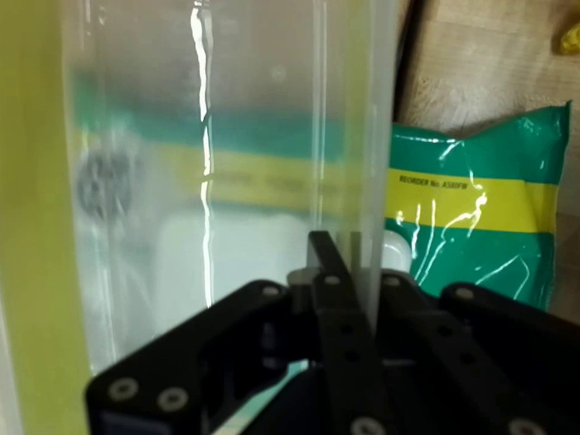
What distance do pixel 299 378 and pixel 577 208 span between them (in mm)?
198

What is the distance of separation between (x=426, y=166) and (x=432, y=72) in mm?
68

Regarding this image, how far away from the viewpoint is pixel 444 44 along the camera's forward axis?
22.3 centimetres

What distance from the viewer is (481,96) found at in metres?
0.225

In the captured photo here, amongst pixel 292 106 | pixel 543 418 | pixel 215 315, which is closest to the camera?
pixel 543 418

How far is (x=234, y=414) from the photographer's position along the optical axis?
109mm

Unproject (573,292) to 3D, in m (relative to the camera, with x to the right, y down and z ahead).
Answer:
(0.142, 0.038, 0.234)

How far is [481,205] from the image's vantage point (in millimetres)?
189

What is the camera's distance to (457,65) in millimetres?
224

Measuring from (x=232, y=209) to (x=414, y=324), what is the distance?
10.0 cm

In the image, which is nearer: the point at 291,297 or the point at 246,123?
the point at 291,297

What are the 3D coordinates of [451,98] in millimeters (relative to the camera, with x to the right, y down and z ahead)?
(79, -59, 226)

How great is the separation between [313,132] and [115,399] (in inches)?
5.08

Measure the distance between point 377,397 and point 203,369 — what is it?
37mm

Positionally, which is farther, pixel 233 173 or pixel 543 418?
pixel 233 173

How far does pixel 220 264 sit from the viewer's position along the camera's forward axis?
0.187 meters

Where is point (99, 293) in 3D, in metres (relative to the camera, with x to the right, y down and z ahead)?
(-0.086, 0.035, 0.195)

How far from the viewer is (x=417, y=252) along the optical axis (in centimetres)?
19.2

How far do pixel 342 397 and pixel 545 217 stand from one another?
162mm

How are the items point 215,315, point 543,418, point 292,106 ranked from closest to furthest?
point 543,418 → point 215,315 → point 292,106

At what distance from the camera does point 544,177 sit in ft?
0.650

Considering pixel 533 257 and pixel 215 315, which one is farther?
pixel 533 257

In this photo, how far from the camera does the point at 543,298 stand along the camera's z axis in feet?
0.659
